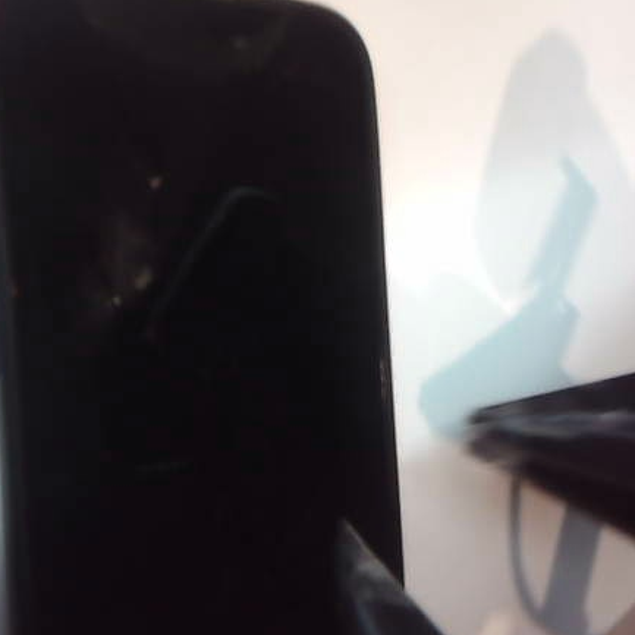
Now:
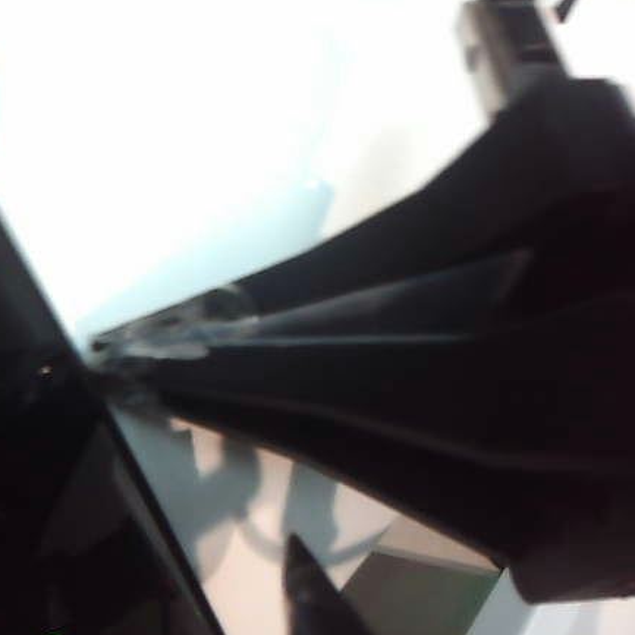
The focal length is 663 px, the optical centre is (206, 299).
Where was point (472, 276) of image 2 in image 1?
out of view
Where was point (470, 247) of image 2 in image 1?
out of view
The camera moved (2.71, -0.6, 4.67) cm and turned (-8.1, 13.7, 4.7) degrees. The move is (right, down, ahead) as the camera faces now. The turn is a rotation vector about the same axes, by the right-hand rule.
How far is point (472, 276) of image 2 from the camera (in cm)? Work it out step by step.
Match in image 1: out of view, so can't triangulate
Depth: about 9.7 cm
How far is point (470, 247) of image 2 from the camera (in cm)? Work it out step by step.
Match in image 1: out of view, so can't triangulate
Depth: about 9.5 cm
